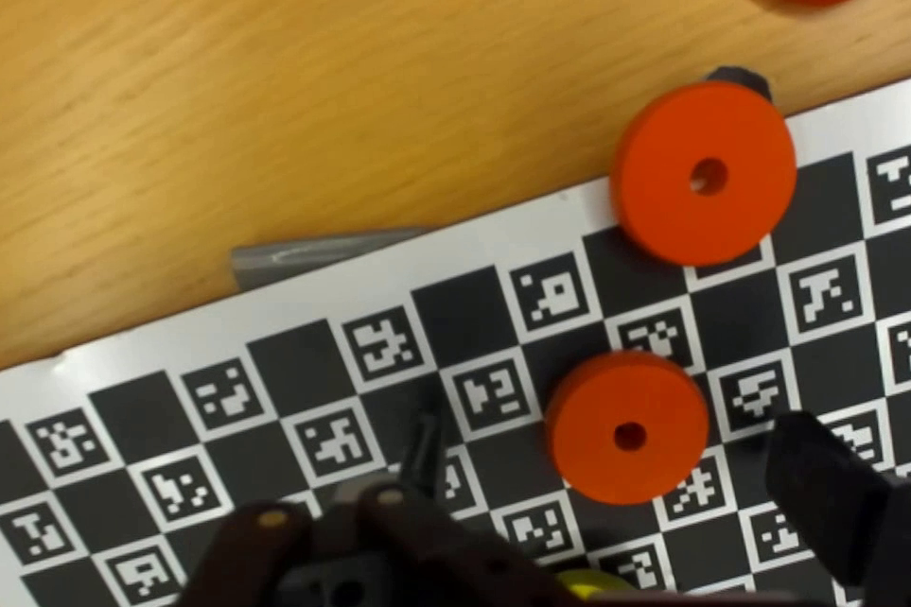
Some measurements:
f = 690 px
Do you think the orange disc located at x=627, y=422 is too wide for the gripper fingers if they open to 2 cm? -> yes
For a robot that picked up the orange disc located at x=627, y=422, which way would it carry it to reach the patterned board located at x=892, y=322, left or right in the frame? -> right
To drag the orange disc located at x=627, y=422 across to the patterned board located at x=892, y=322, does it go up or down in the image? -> up
